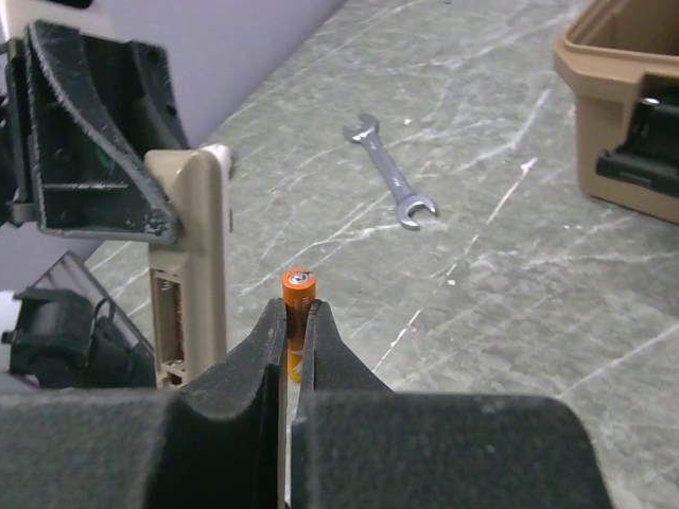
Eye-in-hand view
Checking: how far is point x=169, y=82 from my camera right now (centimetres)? ~24.8 cm
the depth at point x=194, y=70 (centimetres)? ~75.8 cm
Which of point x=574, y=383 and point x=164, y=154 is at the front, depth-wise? point x=164, y=154
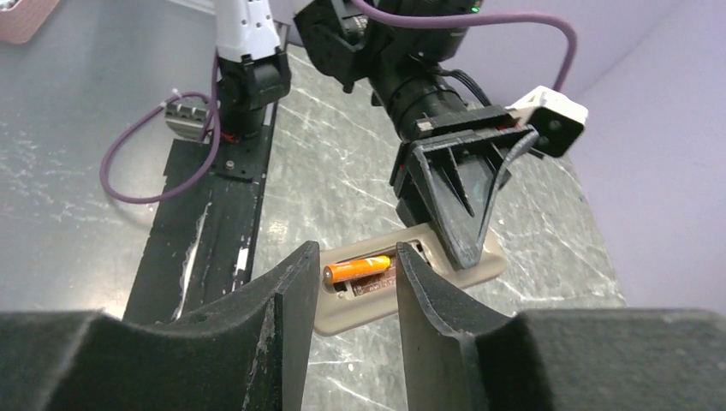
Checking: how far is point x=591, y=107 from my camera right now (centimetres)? ~88.9 cm
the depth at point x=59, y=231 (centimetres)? ~41.3 cm
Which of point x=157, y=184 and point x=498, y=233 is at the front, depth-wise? point x=157, y=184
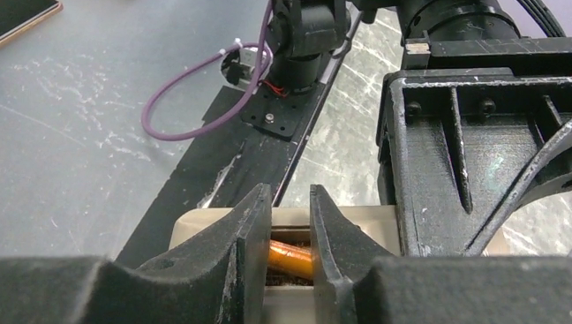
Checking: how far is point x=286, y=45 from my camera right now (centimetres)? ~42.7 cm
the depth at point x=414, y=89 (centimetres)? ~14.7 cm
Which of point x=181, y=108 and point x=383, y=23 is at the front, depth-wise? point x=181, y=108
